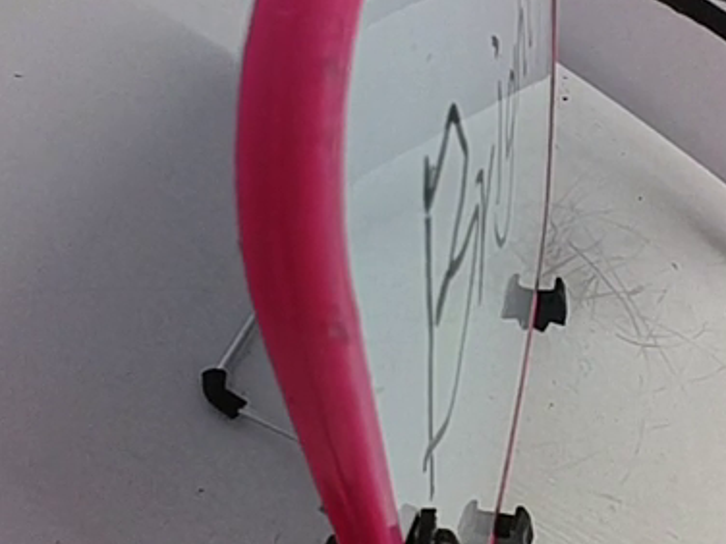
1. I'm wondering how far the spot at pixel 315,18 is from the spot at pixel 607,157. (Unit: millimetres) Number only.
605
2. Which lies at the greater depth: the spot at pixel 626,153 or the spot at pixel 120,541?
spot at pixel 626,153
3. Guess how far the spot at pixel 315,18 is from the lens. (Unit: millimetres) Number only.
41
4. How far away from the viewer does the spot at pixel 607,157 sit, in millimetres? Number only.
590
